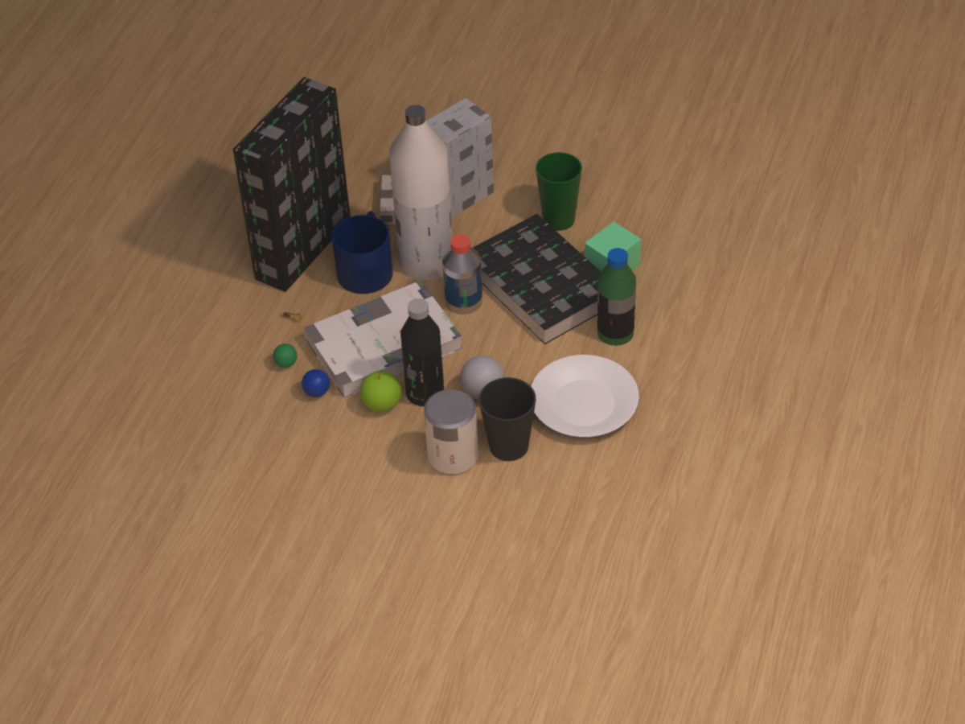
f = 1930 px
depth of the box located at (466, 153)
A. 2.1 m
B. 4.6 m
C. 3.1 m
C
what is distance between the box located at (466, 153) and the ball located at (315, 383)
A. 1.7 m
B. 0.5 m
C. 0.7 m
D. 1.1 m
B
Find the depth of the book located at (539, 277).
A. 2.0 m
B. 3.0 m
B
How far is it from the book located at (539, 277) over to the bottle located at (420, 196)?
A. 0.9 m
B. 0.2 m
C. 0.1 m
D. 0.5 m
B
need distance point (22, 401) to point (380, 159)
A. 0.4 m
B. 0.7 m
B
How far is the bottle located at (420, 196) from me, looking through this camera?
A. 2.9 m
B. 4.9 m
A
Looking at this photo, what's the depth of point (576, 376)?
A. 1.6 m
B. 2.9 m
B
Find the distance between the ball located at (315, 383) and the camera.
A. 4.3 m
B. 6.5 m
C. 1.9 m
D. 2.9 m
D
